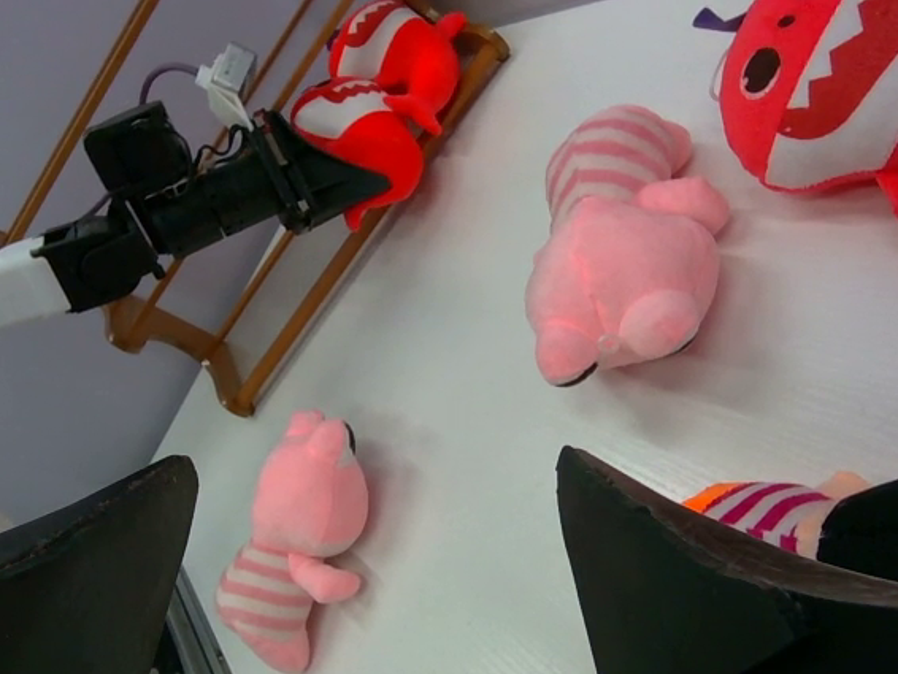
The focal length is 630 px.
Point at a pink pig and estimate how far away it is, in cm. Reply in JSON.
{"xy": [310, 506], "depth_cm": 46.1}
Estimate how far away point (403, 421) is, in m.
0.53
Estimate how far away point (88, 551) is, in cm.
9.7
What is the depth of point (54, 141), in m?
0.77
